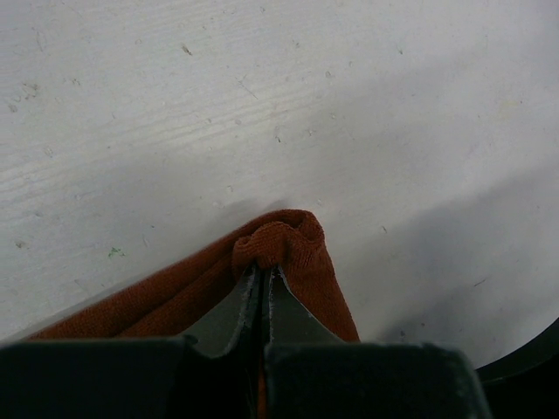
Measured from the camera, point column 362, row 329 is 186 mm away.
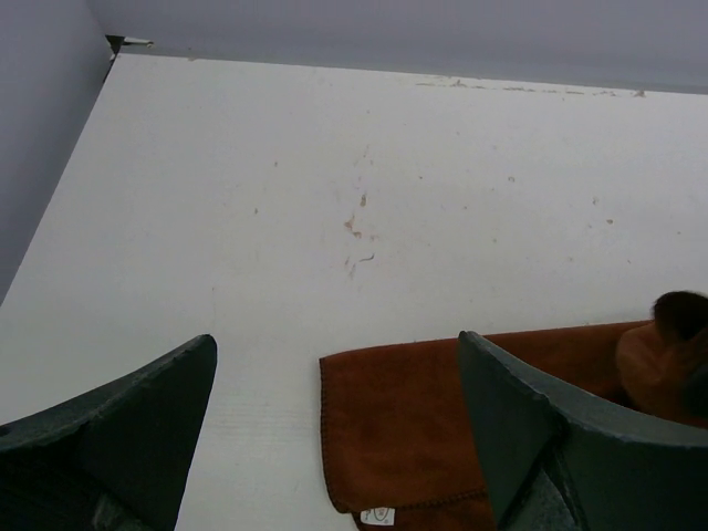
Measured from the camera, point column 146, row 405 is 97 mm away.
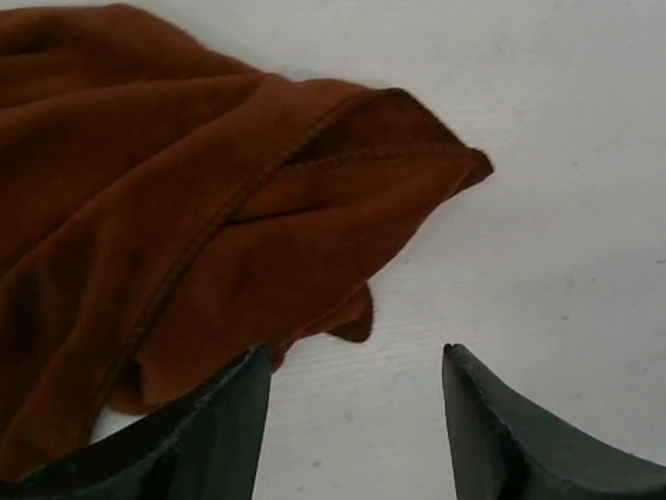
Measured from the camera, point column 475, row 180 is 260 mm away.
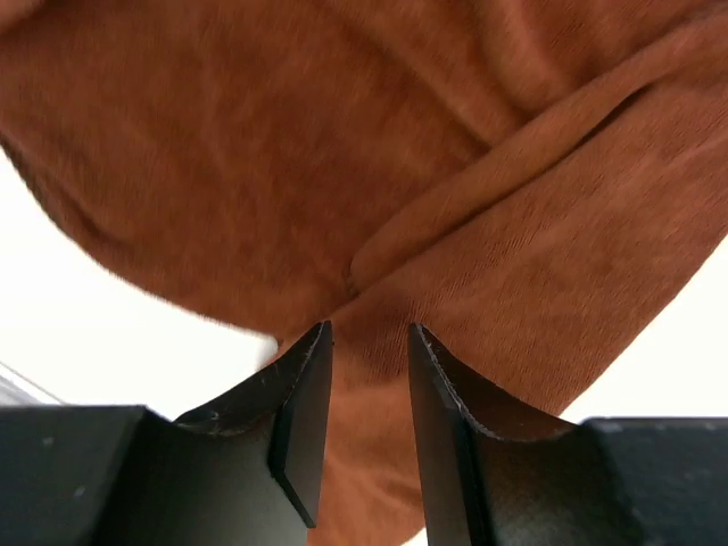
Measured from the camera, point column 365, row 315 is 174 mm away.
